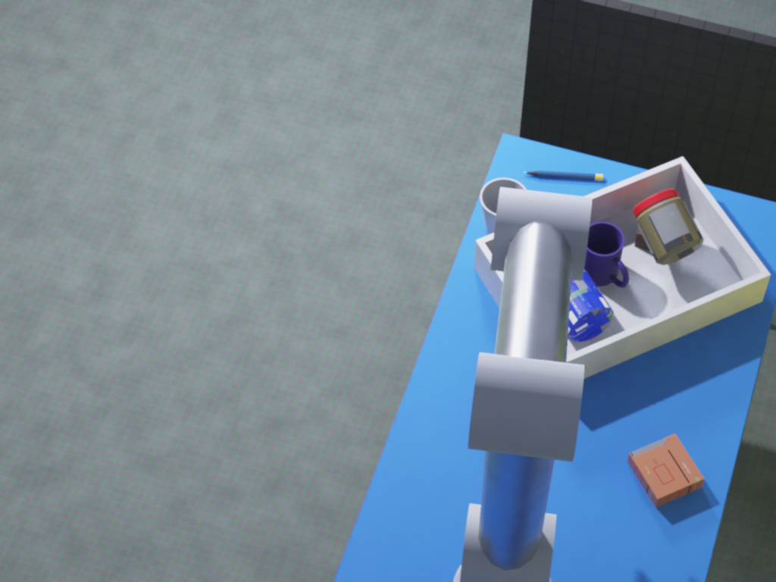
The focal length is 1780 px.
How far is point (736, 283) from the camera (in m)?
2.75
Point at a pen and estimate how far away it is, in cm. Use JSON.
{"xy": [566, 175], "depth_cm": 295.5}
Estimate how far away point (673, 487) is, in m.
2.61
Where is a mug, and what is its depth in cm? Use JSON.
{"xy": [605, 255], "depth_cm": 276.9}
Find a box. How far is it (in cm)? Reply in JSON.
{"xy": [665, 470], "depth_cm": 262.4}
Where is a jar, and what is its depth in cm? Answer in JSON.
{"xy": [668, 226], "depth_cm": 276.8}
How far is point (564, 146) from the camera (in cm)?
328.9
